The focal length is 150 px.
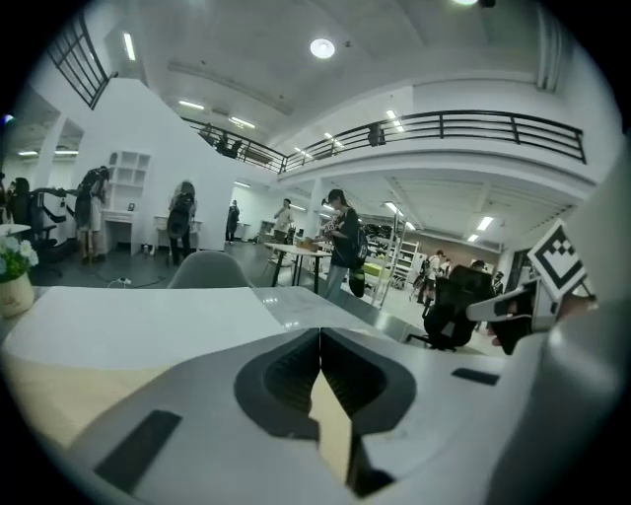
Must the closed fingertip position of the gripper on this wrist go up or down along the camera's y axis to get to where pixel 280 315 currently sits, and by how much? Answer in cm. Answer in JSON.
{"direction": "down", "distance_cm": 13.2}

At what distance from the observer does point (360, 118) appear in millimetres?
4139

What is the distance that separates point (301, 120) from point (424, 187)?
5101mm

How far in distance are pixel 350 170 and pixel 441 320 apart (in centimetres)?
301.4

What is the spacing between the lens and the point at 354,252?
5.266 feet

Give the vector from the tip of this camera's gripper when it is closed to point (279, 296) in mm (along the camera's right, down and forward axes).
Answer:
(-151, 108, 425)

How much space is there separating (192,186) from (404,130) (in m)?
4.597

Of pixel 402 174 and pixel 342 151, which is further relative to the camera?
pixel 342 151

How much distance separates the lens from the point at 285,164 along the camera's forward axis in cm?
521.0

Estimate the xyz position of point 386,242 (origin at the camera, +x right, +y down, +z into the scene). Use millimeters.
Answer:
(1159, -185, 2367)

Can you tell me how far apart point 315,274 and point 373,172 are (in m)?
2.230

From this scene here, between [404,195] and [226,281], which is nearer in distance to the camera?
[226,281]

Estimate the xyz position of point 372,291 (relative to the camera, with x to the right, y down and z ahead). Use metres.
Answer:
(1.450, 1.025, 3.786)

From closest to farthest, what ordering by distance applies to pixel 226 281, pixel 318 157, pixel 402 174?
pixel 226 281
pixel 402 174
pixel 318 157

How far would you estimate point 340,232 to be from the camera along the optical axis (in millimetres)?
1630

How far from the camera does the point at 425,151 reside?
68.77 inches

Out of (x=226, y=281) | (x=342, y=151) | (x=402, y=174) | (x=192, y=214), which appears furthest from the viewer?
(x=342, y=151)

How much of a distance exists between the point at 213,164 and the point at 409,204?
5.339m

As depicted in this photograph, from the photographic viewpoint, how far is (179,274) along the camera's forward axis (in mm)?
520

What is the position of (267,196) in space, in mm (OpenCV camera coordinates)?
(-2090, -2355, 5825)

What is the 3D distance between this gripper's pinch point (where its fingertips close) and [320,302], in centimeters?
47.5

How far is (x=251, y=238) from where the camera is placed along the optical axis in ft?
19.358

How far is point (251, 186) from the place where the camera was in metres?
5.309

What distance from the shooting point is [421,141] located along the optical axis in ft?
5.703

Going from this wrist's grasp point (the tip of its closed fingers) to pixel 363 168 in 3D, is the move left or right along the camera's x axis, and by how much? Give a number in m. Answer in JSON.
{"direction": "right", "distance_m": 0.889}

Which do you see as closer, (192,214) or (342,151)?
(192,214)

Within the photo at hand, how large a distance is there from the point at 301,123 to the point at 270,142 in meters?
2.817
